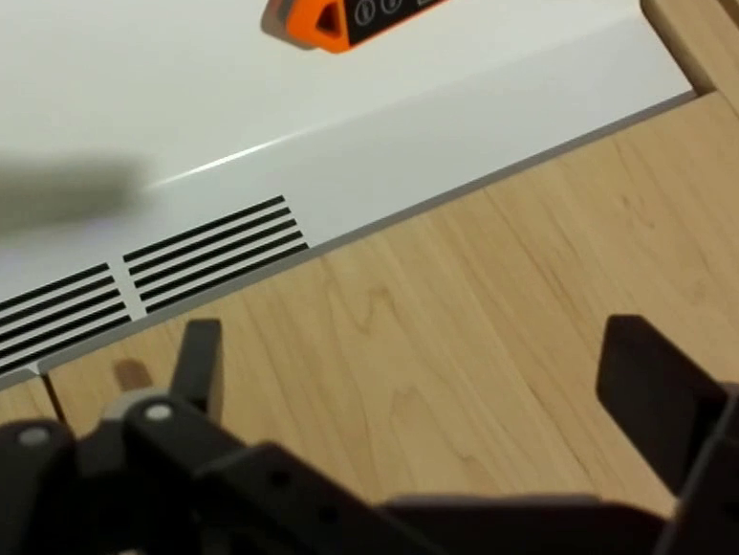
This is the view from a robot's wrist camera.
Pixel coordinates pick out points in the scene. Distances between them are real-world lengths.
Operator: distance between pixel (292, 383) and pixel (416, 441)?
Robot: 2.3 in
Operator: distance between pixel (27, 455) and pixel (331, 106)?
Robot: 11.0 in
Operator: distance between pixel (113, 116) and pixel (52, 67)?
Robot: 1.4 in
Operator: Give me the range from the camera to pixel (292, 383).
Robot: 11.9 in
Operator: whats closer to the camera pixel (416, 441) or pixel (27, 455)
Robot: pixel (27, 455)
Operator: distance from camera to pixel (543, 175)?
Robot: 14.6 in
